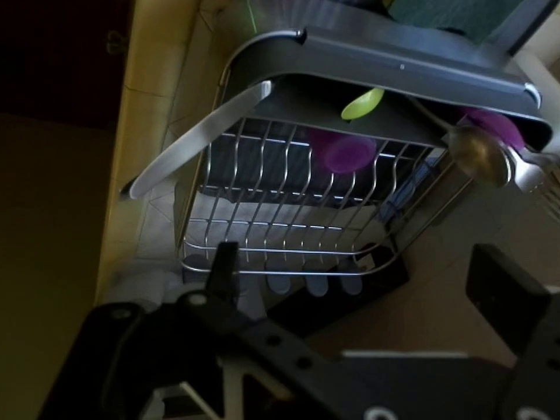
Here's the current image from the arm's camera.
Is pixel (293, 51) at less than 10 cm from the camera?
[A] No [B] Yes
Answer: A
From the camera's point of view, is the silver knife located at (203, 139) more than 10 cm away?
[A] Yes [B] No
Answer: A
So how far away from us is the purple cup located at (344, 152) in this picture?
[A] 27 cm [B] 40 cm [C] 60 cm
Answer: B
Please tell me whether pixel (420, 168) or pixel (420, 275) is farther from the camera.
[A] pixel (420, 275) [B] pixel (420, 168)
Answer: A
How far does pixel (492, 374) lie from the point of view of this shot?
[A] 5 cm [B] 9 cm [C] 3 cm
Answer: B
